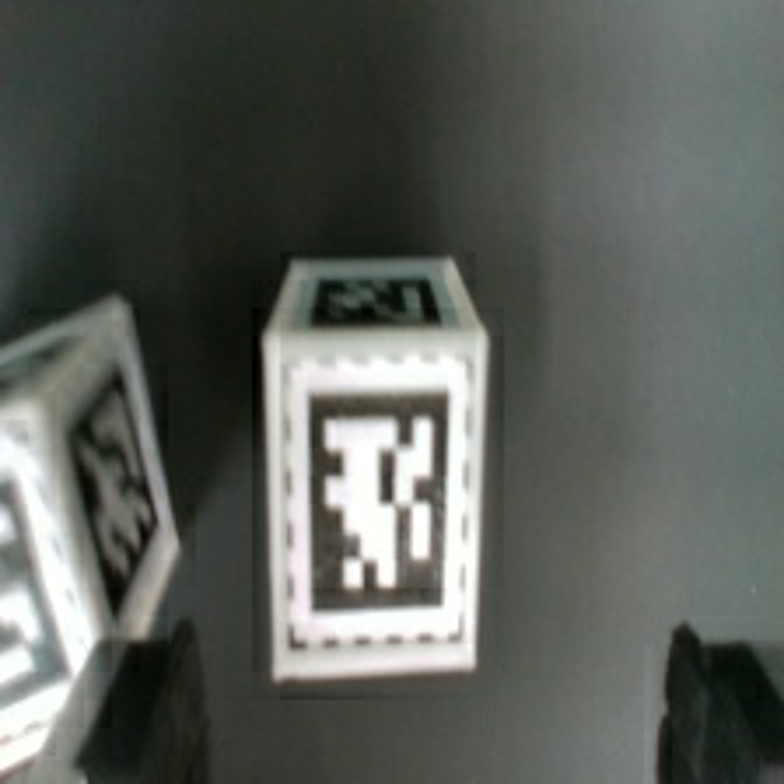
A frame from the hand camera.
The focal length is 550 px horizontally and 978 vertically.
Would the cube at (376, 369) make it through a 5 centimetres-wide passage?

yep

